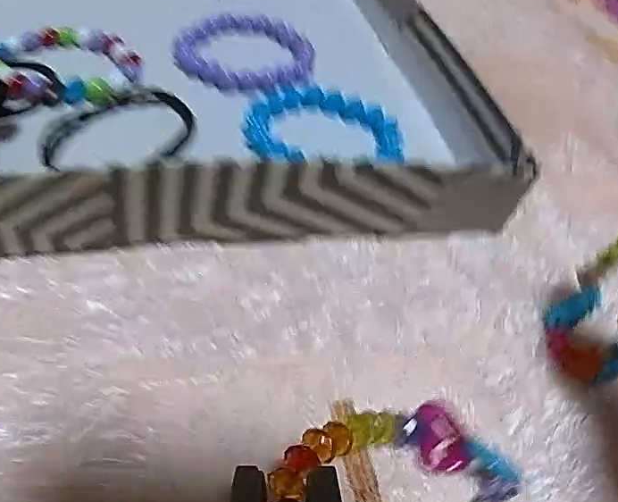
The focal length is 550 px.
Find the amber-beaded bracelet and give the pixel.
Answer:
[383, 485]

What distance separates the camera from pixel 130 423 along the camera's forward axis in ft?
0.444

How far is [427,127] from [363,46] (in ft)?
0.236

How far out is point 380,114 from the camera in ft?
0.768

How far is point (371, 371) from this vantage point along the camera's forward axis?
6.37 inches

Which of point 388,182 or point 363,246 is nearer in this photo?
point 388,182

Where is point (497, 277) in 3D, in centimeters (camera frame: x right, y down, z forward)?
(7.2, 0.8, 20.1)

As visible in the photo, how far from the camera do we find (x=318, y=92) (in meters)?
0.235

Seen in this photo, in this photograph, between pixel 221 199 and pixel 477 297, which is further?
pixel 477 297

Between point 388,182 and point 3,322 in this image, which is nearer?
point 3,322

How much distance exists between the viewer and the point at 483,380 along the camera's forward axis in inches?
6.66

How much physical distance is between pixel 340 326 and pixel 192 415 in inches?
2.14

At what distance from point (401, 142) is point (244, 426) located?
5.51 inches

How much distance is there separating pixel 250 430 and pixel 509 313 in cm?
10.5

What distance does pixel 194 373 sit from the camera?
14.9 centimetres

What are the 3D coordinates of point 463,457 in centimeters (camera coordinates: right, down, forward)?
(4.7, 6.0, 15.0)

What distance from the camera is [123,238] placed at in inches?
6.53

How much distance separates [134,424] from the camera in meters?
0.135
